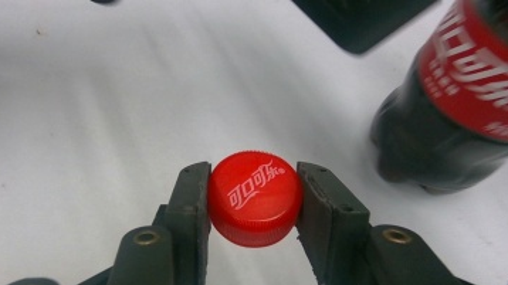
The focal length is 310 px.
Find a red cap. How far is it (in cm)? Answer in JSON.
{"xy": [254, 196], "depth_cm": 8.6}
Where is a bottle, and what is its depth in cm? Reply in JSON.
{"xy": [457, 107], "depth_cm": 11.5}
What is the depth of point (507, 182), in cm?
17.6
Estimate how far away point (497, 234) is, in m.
0.164
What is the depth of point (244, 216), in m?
0.083
